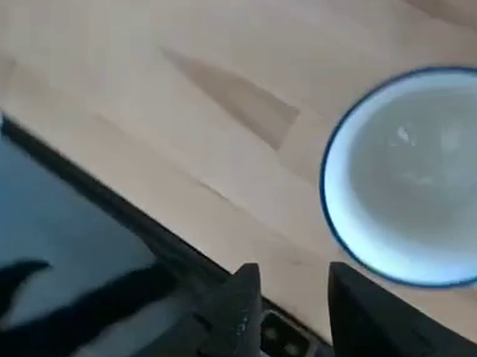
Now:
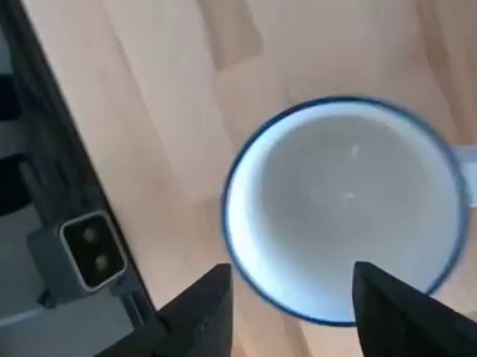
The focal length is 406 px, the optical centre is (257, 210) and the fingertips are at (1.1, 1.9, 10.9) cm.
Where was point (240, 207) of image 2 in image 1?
[346, 223]
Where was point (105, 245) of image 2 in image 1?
[285, 333]
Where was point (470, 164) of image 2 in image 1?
out of view
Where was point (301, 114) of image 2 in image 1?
[348, 125]
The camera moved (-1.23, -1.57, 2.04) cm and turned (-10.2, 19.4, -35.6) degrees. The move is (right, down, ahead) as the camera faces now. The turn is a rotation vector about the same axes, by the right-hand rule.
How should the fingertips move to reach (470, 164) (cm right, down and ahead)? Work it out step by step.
In image 1: out of view, so can't triangulate
Depth by eye ≈ 13.7 cm
Right of the camera = (x - centre x) × depth / focal length = (470 - 257) × 13.7 / 406 = 7.2 cm
Down from the camera = (y - centre y) × depth / focal length = (164 - 210) × 13.7 / 406 = -1.6 cm
Offset = (right, down, depth) - fingertips = (7.2, -1.6, 13.7) - (1.1, 1.9, 10.9) = (6.1, -3.5, 2.8) cm
Between the fingers? no
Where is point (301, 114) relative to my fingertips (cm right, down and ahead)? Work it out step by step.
In image 1: (348, 125)
Lens distortion: small
Without the rotation = (348, 125) rotated by (10.2, -19.4, 35.6) degrees = (273, 84)
Shift in y = 84 - 114 = -30 px
Pixels from centre = 84 - 210 = -126 px
Depth = (focal length × move down - pixels from centre × move ahead) / shift = (406 × (-1.57) - (-126) × 2.04) / (-30) = (-637.42 - (-257.04)) / (-30) = -380.38 / (-30) = 12.7 cm
Right of the camera = (x - centre x) × depth / focal length = (301 - 257) × 12.7 / 406 = 1.4 cm
Down from the camera = (y - centre y) × depth / focal length = (114 - 210) × 12.7 / 406 = -3.0 cm
Offset = (right, down, depth) - fingertips = (1.4, -3.0, 12.7) - (1.1, 1.9, 10.9) = (0.3, -4.9, 1.8) cm
Between the fingers? no
